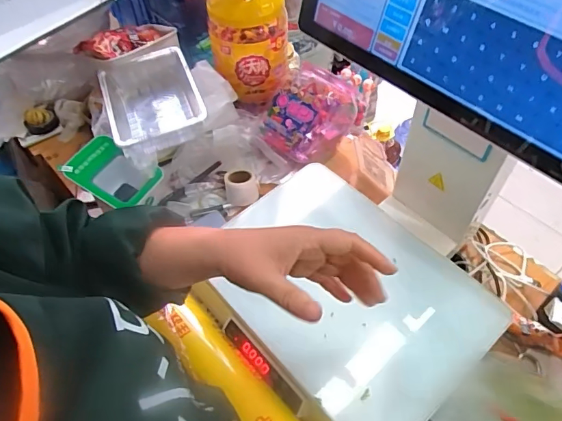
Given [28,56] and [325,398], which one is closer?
[325,398]

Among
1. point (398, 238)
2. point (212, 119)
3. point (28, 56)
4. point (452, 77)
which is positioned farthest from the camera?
point (28, 56)

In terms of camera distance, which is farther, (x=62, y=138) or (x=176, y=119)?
(x=62, y=138)

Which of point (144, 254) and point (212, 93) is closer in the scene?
point (144, 254)

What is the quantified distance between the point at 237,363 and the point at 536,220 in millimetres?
1669

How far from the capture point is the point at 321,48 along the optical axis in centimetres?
151.8

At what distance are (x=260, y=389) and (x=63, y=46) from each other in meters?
0.743

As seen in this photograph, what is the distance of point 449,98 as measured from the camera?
40.9cm

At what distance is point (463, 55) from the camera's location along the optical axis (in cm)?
38.7

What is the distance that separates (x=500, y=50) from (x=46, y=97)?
83.5 cm

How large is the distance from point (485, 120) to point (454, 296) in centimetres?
26.0

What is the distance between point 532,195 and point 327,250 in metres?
1.709

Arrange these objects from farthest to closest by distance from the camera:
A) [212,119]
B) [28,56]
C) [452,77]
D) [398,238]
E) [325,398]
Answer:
[28,56], [212,119], [398,238], [325,398], [452,77]

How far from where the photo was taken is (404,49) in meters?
0.424

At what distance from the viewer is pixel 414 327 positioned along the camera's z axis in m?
0.543

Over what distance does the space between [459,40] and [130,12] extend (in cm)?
85.8

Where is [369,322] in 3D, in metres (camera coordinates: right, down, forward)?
(0.111, 0.141, 0.552)

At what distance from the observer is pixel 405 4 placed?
409 mm

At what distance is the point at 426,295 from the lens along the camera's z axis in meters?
0.569

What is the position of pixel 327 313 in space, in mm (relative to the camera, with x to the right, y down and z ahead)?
(59, 130, 556)

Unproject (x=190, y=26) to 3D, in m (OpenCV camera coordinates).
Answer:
(-0.182, -0.368, 0.881)

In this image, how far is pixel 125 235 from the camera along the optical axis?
392mm

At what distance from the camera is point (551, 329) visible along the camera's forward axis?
0.582 m
